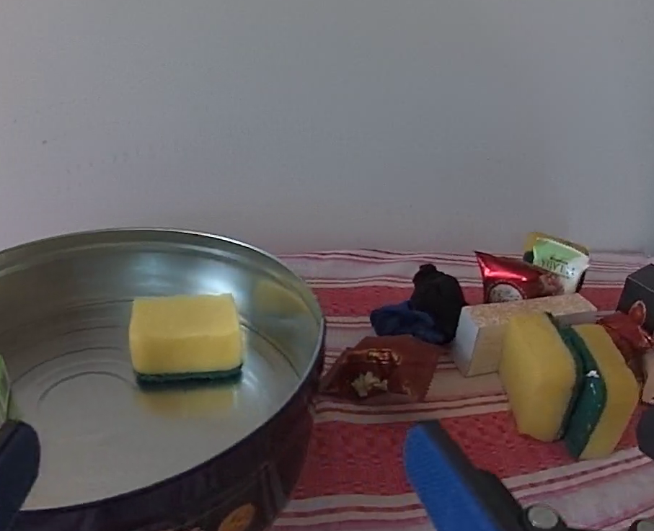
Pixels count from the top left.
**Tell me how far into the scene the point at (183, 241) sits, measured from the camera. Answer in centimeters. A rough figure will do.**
31 cm

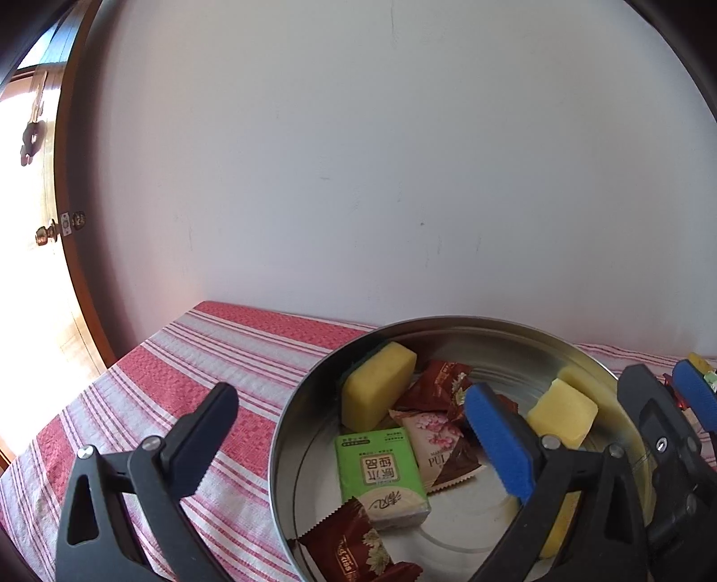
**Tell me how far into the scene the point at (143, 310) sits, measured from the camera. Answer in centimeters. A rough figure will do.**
54 cm

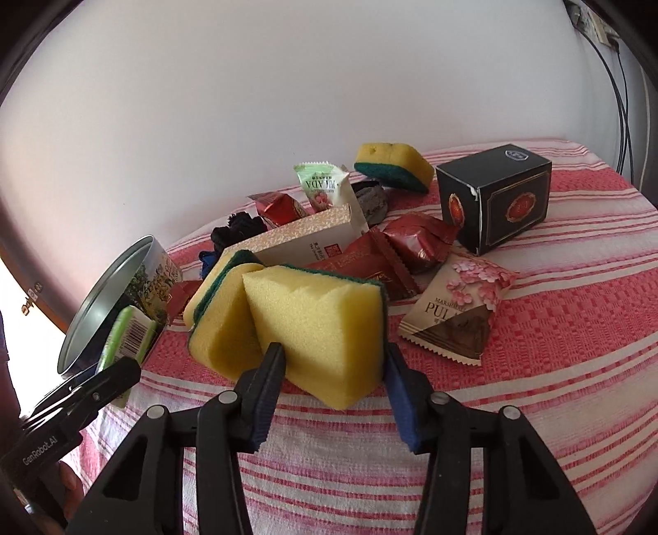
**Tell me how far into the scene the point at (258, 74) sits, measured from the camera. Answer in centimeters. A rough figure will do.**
24 cm

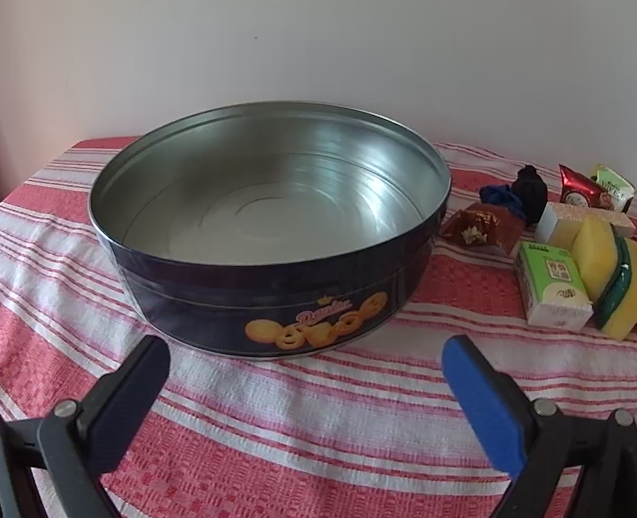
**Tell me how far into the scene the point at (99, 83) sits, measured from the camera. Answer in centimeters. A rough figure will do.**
39 cm

